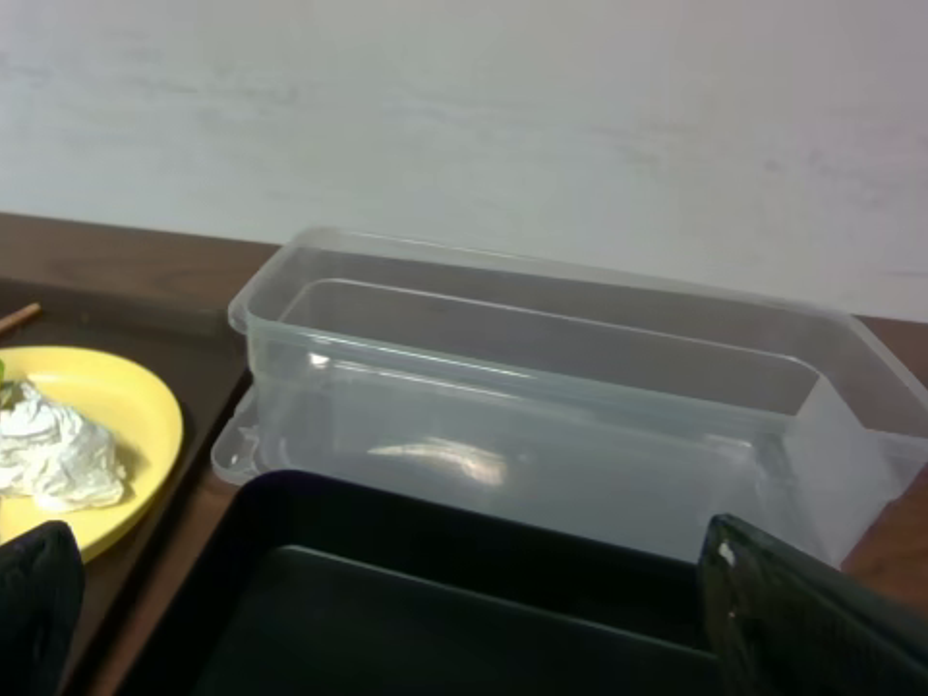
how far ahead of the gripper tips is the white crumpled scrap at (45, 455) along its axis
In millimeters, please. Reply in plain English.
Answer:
To be level with the white crumpled scrap at (45, 455), the gripper must still advance 169 mm.
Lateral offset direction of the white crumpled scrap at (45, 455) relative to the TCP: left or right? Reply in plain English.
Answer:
The side of the gripper that the white crumpled scrap at (45, 455) is on is the left.
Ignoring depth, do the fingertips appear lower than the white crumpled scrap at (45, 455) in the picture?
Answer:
Yes.
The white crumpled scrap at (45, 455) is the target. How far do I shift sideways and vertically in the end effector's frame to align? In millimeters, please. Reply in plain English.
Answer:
To line the gripper up with the white crumpled scrap at (45, 455) in its own frame, it should move 155 mm to the left and 96 mm down.
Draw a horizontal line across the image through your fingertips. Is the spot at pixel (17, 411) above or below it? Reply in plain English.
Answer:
The spot at pixel (17, 411) appears above the fingertips in the image.
